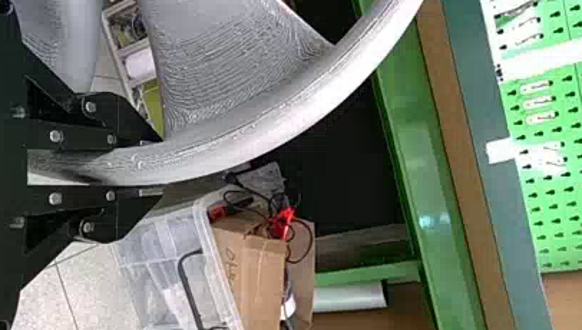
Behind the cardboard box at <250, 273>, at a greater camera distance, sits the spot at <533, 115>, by twenty-nine centimetres.
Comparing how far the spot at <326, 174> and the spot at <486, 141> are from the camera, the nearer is the spot at <486, 141>.
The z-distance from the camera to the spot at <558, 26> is ninety-five centimetres.
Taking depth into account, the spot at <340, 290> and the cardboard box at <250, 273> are fifty-five centimetres apart.
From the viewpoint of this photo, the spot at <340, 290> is one hundred fourteen centimetres away.
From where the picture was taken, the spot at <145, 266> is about seventy-nine centimetres away.
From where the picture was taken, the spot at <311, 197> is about one hundred twenty-seven centimetres away.
